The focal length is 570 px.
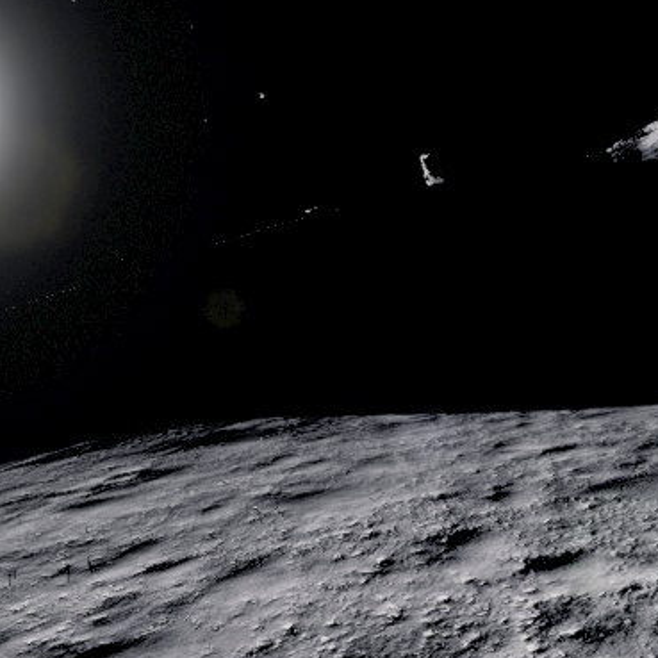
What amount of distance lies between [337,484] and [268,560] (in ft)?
9.15

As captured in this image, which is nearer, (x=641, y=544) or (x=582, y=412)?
(x=641, y=544)

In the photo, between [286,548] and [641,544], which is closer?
[641,544]

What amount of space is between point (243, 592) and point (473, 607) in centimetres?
217

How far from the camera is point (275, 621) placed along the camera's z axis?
14.9ft

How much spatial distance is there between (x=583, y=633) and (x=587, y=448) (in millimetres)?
5314

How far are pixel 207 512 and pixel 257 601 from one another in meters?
3.44

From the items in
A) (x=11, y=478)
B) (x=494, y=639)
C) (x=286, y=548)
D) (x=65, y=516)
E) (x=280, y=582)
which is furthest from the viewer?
(x=11, y=478)

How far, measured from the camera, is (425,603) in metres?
4.46

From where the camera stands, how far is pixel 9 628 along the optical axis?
5.33 meters

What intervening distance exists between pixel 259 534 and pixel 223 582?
4.62 feet

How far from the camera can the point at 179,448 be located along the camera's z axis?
1350cm

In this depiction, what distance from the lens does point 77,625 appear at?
16.9 feet

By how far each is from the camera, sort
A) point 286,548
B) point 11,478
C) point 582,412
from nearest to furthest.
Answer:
point 286,548 → point 582,412 → point 11,478

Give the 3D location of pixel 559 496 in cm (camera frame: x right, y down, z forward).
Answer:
(266, 200, 660)

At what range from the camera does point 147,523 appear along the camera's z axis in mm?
8138

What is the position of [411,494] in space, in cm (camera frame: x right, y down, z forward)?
(109, 227, 754)

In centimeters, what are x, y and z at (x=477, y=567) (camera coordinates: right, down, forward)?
(131, 216, 499)

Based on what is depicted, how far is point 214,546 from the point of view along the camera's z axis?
679cm

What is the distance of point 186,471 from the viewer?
11.0 meters

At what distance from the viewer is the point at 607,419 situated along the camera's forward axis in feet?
33.5

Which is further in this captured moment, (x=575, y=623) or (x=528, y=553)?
(x=528, y=553)

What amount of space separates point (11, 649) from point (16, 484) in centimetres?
915
